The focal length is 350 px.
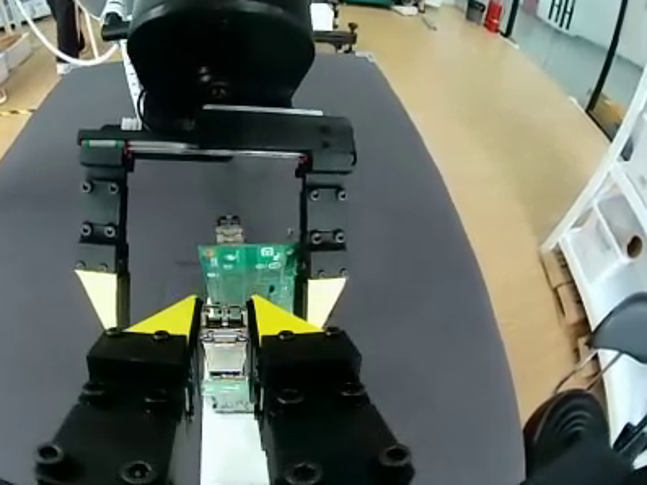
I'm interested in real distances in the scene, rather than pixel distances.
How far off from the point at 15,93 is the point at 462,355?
3.003 metres

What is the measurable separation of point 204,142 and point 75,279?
0.881 ft

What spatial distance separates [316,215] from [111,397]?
0.389 feet

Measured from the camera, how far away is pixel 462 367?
0.309 meters

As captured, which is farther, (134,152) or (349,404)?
(134,152)

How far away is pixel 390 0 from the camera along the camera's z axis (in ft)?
9.641

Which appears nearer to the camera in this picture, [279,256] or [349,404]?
[349,404]

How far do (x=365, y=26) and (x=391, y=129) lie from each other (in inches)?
105.48

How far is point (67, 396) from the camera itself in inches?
8.93

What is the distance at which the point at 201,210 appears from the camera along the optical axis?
0.374m

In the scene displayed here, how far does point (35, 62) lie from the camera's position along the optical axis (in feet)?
6.217

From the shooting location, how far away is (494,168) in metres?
1.652

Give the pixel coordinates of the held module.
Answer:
(222,350)

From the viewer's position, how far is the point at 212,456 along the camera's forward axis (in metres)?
0.231

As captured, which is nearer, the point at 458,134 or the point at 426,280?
the point at 426,280

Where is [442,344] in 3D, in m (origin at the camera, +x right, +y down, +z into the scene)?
(0.122, 0.104, 0.322)

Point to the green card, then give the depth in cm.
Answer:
(250,274), 20.3 cm

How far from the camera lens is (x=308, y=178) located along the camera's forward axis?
6.35 inches

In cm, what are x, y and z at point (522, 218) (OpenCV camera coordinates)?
(97.7, -6.0, 147.3)
